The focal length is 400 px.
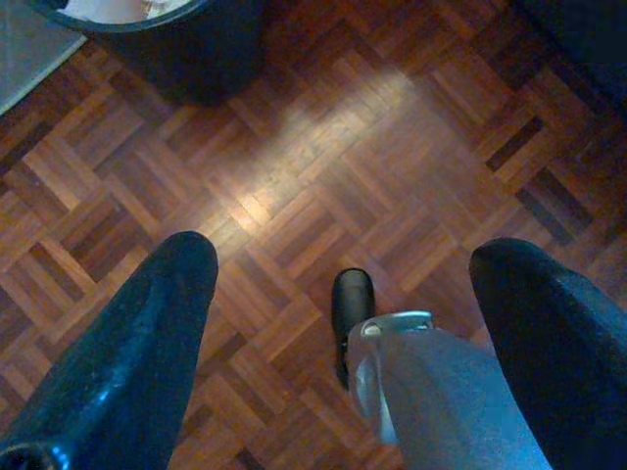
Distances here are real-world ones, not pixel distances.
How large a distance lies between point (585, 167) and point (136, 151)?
0.751 meters

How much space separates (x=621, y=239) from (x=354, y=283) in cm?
45.1

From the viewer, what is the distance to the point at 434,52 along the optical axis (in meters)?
0.661

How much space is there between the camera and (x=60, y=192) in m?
0.668

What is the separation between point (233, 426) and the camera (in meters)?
0.641

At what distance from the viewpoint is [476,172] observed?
2.137ft

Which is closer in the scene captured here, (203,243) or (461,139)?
(203,243)

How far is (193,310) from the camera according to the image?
80 millimetres

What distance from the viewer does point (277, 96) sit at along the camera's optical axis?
26.14 inches

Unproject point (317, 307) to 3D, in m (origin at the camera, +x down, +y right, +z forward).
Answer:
(0.122, 0.008, 0.649)

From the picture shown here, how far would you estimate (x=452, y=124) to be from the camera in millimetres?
655

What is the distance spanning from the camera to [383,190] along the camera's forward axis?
2.151 ft

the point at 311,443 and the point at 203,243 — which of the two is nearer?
the point at 203,243

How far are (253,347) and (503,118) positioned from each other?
56.1 centimetres

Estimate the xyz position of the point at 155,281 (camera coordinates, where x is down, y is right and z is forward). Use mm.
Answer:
(9, -29, 72)

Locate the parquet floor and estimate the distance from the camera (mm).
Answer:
(323, 166), 660 mm

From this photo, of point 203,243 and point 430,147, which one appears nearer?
point 203,243

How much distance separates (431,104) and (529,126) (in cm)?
16.7
